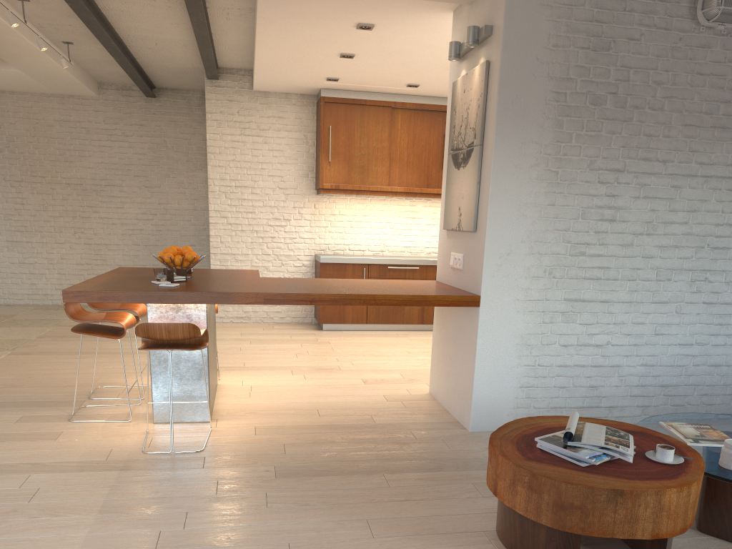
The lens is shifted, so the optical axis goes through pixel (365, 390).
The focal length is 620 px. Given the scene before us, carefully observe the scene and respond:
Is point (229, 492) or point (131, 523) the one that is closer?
point (131, 523)

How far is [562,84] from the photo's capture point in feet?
12.2

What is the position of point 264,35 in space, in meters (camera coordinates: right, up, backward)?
(-0.84, 2.95, -5.18)

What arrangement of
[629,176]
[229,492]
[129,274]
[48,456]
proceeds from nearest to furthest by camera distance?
1. [229,492]
2. [48,456]
3. [629,176]
4. [129,274]

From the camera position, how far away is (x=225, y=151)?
7595 mm

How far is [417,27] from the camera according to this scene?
15.8 ft

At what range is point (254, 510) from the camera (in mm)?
2987

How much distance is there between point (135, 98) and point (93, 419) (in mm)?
6282

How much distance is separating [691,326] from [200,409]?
342 centimetres

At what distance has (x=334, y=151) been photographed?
7.42m

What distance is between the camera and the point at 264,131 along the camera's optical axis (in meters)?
7.61

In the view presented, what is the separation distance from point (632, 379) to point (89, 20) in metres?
5.25

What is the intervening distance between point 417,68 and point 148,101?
14.6 ft

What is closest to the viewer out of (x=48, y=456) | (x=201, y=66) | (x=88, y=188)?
(x=48, y=456)

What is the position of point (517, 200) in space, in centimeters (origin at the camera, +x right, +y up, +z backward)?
(94, 118, -386)

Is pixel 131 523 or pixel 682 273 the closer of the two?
pixel 131 523

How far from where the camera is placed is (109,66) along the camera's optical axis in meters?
7.53

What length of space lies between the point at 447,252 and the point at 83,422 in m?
2.82

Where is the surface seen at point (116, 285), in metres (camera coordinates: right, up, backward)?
(-1.53, 0.65, -3.83)

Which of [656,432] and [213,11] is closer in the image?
[656,432]

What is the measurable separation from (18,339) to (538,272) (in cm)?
549

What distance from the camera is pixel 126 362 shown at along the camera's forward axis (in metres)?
5.84

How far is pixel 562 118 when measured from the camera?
12.4 feet
